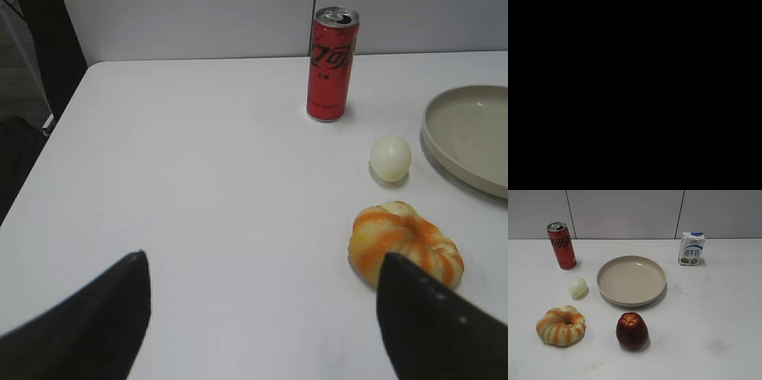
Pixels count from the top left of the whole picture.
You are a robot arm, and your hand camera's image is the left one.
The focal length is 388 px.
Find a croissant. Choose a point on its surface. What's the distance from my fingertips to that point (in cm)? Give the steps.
Where the fingertips would meet: at (263, 283), depth ~ 12.0 cm
Croissant: at (405, 243), depth ~ 35.9 cm
Forward = object depth - fingertip depth = 35.9 - 12.0 = 23.9 cm
Right of the fingertips ~ 13.4 cm
Down from the fingertips ~ 2.7 cm
Distance = sqrt(forward**2 + right**2 + down**2) = sqrt(23.9**2 + 13.4**2 + 2.7**2) = 27.5 cm
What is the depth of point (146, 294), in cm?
11.7
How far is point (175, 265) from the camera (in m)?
0.406
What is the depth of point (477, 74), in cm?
63.9
